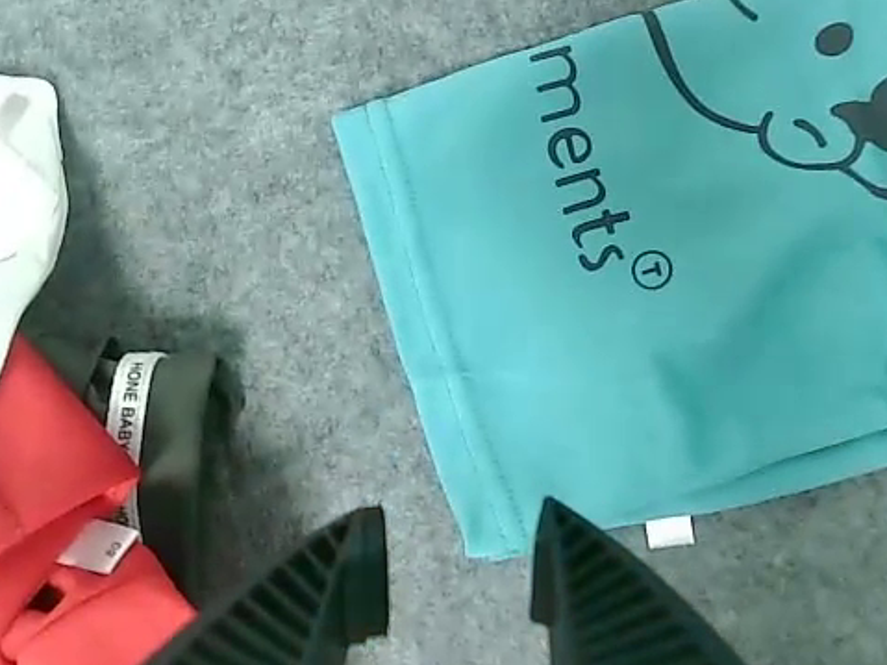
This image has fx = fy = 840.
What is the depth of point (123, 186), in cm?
23.6
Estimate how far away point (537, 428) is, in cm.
24.4
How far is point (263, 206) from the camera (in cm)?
23.6
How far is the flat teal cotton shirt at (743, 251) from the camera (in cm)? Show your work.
True size ≈ 14.1 cm
Edges: (672, 2), (812, 488)
Size in the image = √((812 − 672)² + (488 − 2)²) = 506 px
Depth = focal length × true size ÷ size in the image = 840 × 14.1 ÷ 506 = 23.4 cm
